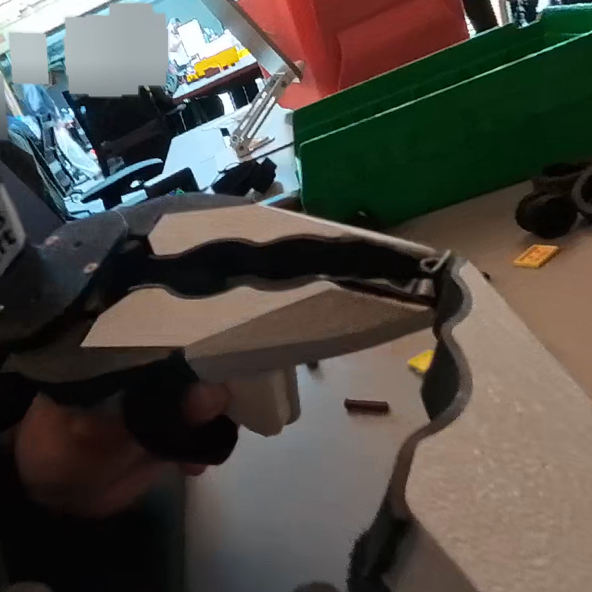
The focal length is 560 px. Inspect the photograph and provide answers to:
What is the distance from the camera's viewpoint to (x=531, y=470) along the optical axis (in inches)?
3.22

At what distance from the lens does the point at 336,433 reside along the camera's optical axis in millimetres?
315

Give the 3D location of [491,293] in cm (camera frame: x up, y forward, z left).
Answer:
(0.0, 12.2, -3.7)

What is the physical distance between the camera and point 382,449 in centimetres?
29.4

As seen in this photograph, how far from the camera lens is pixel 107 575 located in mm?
237

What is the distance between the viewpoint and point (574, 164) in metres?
0.483

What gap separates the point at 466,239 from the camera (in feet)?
1.551

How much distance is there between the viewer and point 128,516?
10.54 inches

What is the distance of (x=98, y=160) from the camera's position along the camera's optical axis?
10.392 feet

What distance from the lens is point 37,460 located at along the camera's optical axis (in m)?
0.214
